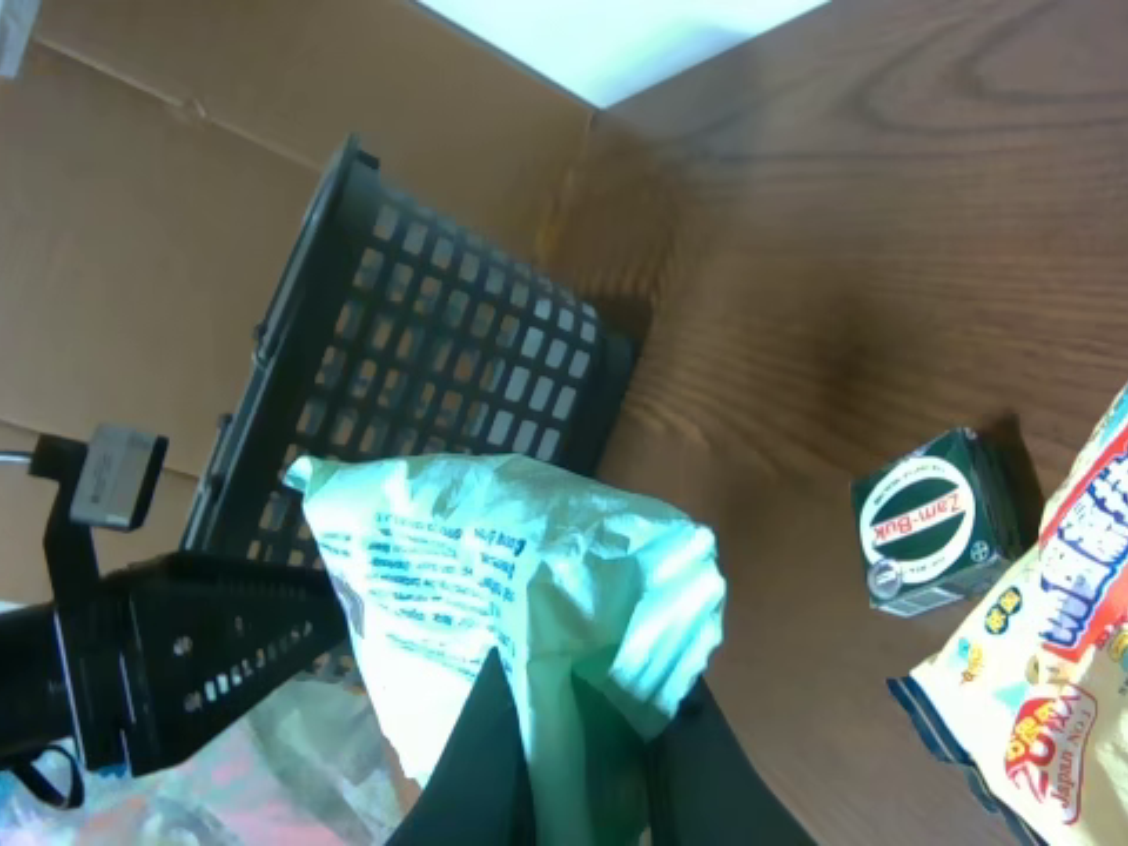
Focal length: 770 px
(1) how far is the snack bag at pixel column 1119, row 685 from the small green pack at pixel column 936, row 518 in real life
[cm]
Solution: 9.8 centimeters
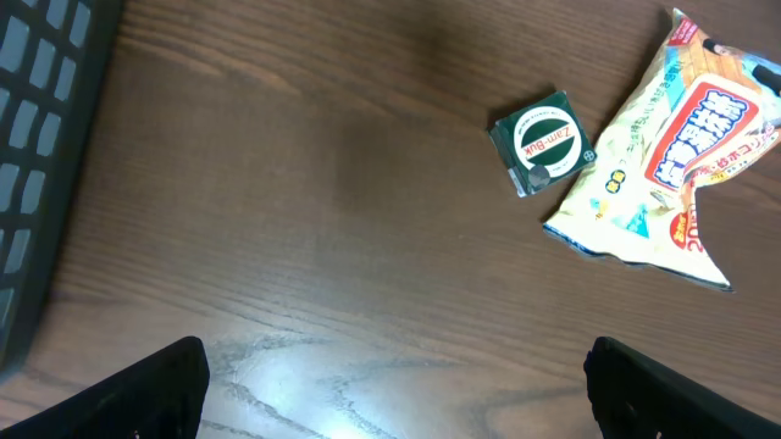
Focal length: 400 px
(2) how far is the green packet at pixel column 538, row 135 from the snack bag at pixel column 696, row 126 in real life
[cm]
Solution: 10.9 centimeters
